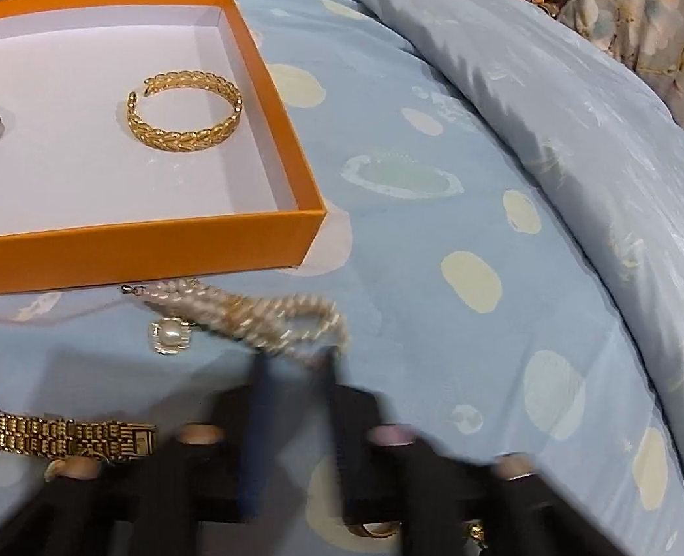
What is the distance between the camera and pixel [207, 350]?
Roughly 121 millimetres.
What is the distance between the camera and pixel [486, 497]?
Roughly 71 millimetres.
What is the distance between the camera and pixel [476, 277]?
Roughly 187 millimetres.
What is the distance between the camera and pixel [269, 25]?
Roughly 254 millimetres.
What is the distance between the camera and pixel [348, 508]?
Roughly 71 millimetres.
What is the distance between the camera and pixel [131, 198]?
Roughly 140 millimetres.
